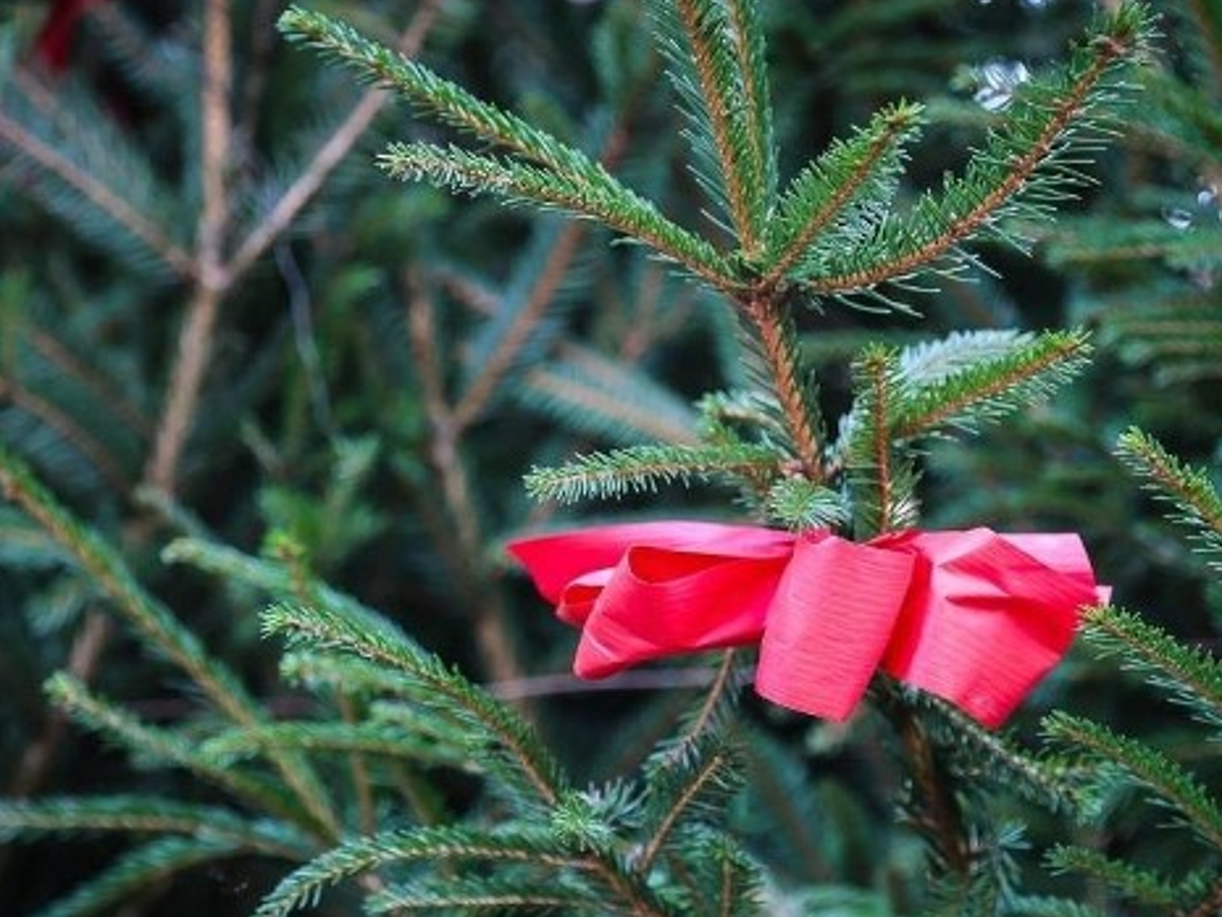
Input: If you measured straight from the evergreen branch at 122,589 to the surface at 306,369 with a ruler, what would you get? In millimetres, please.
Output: 309mm or so.
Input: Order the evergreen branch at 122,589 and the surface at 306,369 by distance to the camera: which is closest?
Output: The evergreen branch at 122,589, by the look of it.
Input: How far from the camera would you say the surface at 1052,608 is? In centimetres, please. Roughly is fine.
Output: It's 67cm away.
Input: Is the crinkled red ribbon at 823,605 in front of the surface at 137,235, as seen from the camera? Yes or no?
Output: Yes.
